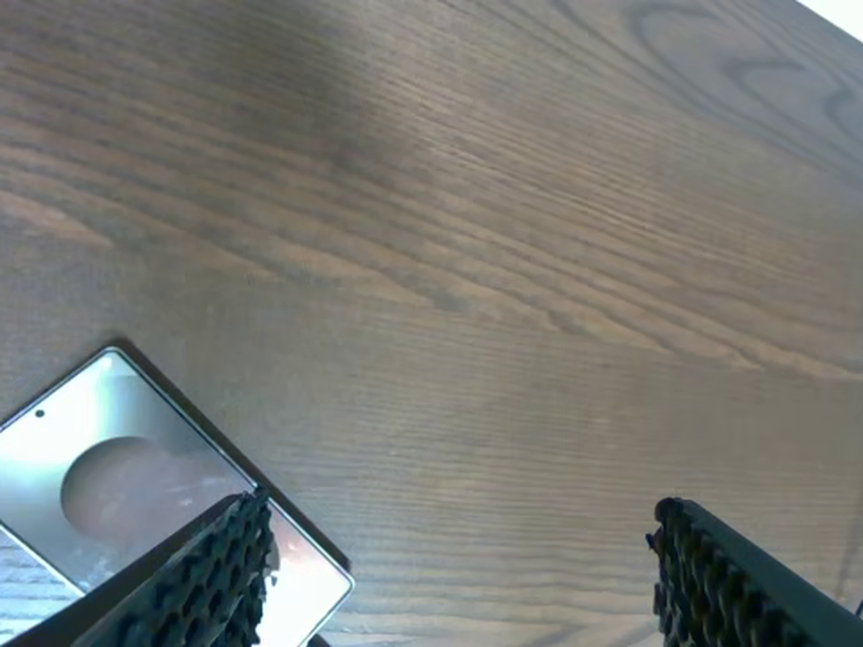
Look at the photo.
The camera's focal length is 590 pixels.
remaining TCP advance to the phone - 124 millimetres.
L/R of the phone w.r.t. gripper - Left.
